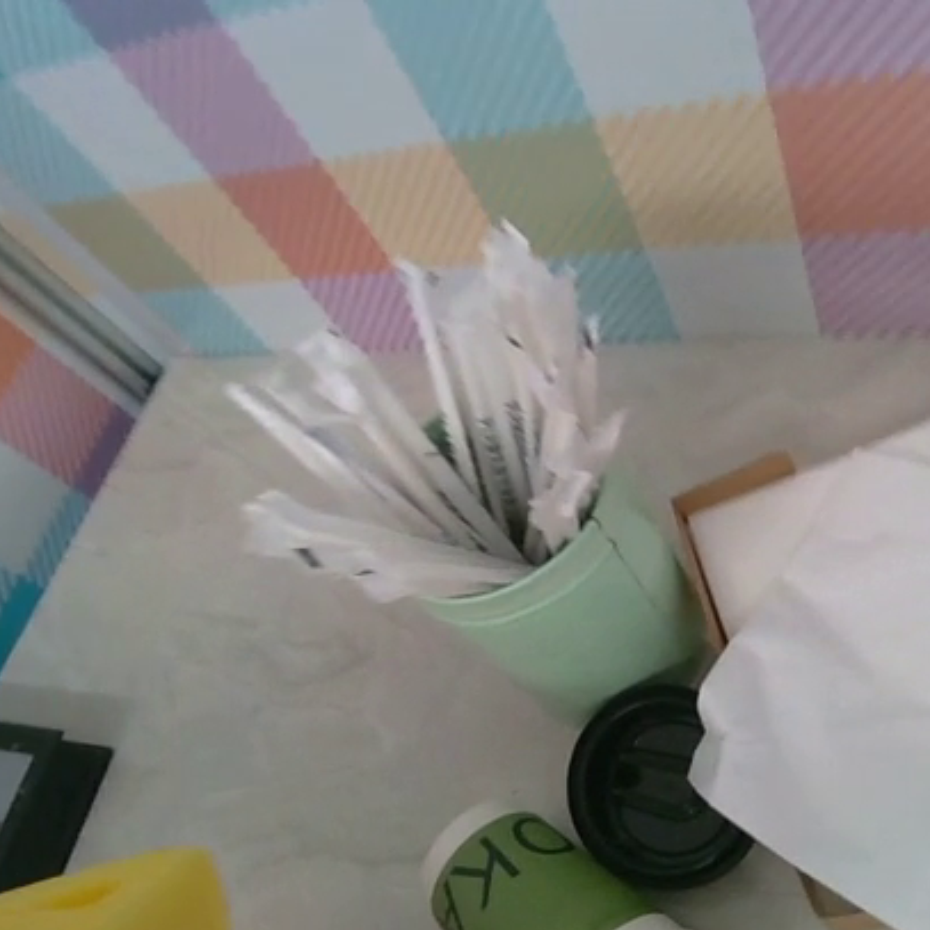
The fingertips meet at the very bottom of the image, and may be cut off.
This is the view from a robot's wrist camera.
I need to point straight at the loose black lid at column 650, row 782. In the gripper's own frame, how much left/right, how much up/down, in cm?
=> right: 3 / down: 21
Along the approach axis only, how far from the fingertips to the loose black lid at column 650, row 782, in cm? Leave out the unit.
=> 26
